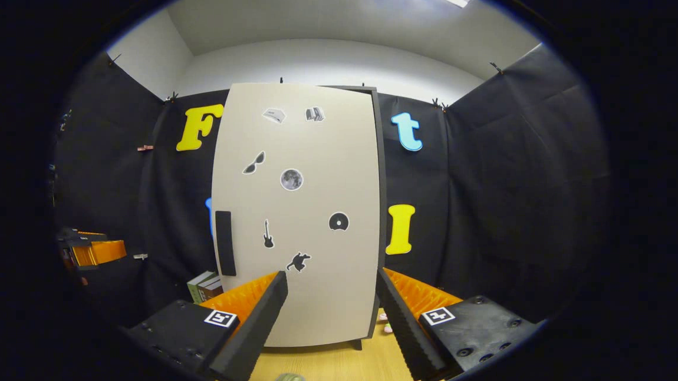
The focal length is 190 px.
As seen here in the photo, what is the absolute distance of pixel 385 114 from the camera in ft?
3.51

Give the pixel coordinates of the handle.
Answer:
(225, 242)

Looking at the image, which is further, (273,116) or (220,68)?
(220,68)

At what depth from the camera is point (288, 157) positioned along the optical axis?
15.44 inches

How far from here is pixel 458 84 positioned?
1.26m

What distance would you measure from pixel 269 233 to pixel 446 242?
115.5cm

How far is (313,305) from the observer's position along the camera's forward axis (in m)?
0.39

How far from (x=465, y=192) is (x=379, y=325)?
941mm

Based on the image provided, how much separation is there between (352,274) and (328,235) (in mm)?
126

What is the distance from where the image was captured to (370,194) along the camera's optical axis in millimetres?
430

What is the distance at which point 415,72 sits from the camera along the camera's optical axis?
1192mm

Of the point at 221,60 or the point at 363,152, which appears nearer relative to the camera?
the point at 363,152

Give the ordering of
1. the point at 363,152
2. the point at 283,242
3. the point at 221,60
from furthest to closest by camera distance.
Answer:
1. the point at 221,60
2. the point at 363,152
3. the point at 283,242

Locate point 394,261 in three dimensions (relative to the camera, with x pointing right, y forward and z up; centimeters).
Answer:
(33.1, 102.0, -47.8)

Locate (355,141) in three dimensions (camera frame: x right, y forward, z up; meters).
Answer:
(0.041, 0.436, 0.133)

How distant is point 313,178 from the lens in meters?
0.41

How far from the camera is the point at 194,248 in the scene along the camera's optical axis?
0.74m

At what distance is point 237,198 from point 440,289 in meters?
1.38
